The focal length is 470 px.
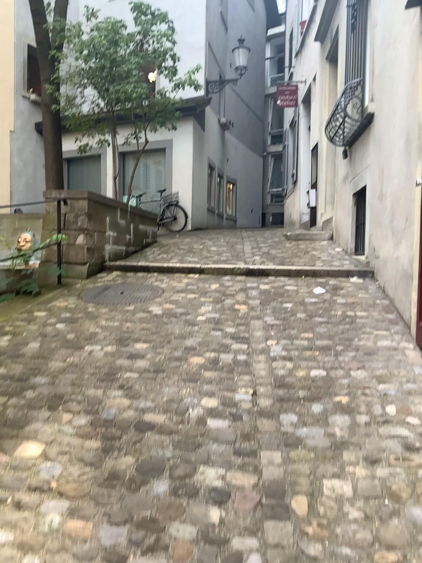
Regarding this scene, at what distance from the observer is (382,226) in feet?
13.7

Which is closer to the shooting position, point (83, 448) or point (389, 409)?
point (83, 448)

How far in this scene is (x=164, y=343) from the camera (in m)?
2.87

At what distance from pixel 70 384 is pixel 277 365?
3.61ft

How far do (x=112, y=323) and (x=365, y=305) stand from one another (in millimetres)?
1879

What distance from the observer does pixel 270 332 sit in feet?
10.1

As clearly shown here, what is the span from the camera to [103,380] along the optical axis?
2.38m

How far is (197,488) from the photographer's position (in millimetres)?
1646

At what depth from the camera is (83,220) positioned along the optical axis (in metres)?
4.63

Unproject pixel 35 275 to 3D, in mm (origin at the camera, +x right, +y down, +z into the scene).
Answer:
(-1618, -4, 4324)

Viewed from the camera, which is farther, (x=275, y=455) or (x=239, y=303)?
(x=239, y=303)

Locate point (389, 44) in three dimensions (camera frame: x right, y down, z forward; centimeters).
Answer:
(138, -178, 360)

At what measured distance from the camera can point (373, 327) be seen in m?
3.10

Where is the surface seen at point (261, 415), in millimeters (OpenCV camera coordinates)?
(232, 631, 2104)

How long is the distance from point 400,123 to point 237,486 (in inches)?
127

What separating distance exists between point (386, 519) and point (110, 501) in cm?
90

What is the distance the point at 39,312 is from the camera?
341cm

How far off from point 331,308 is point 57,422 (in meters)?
2.21

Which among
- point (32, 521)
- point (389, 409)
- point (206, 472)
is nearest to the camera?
point (32, 521)

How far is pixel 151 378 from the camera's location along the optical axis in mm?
2420

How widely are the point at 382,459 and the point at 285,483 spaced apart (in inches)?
15.2

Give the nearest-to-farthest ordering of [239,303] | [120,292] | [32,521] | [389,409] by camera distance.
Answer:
[32,521]
[389,409]
[239,303]
[120,292]
